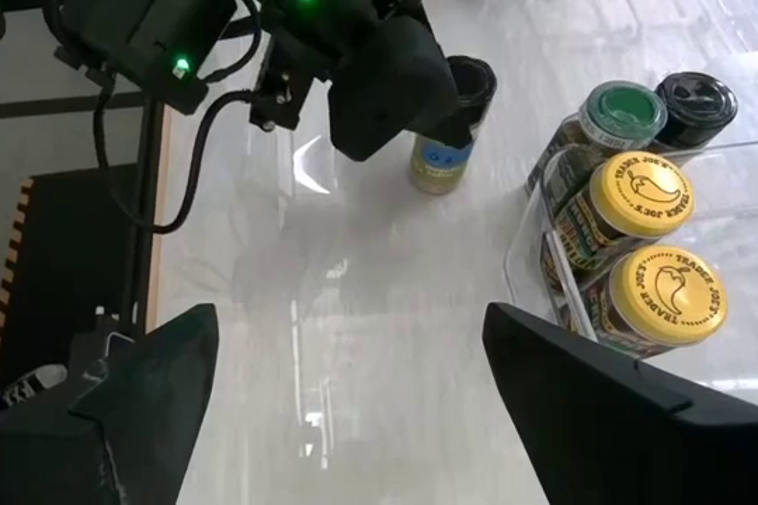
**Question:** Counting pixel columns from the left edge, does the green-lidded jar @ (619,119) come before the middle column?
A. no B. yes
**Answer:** A.

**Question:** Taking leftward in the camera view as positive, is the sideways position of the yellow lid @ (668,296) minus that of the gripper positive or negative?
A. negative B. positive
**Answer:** A.

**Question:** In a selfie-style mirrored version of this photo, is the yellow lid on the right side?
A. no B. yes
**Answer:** A.

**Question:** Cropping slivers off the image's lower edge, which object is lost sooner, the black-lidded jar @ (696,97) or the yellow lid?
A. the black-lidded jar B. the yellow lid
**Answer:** B.

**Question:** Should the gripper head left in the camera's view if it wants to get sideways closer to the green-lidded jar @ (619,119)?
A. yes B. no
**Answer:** B.

